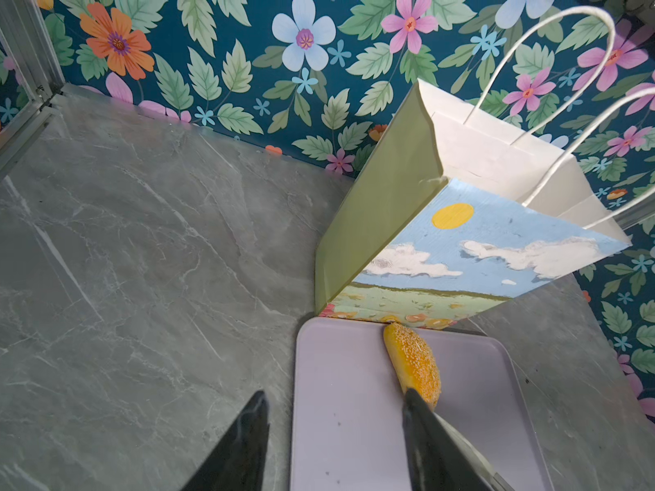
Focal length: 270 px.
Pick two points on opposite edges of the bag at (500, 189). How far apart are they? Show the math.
Physical span ≈ 20.9 cm
Opposite edges: (455, 96), (546, 283)
Span in the image = √((546 − 455)² + (283 − 96)²) = 208 px
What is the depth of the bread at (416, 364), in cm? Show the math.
Physical span ≈ 5.4 cm
Opposite edges: (396, 372), (434, 358)
Span in the image = √((434 − 396)² + (372 − 358)²) = 40 px
Distance from the camera = focal length × physical span ÷ span in the image = 270 × 5.4 ÷ 40 = 36.5 cm
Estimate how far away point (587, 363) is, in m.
0.57
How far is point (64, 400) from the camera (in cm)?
25.0
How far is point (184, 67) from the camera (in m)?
0.42
